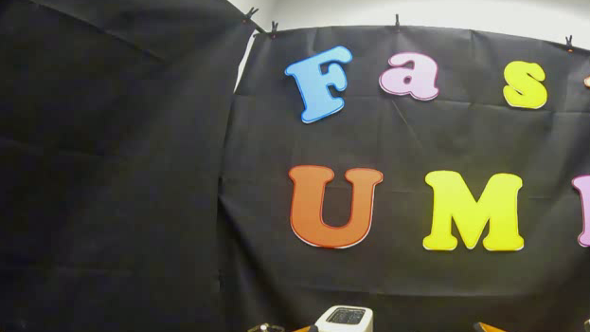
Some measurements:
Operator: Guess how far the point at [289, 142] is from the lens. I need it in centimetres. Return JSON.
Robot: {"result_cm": 114.2}
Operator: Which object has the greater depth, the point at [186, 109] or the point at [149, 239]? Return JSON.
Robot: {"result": "point at [186, 109]"}
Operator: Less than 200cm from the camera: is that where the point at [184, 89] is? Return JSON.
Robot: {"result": true}
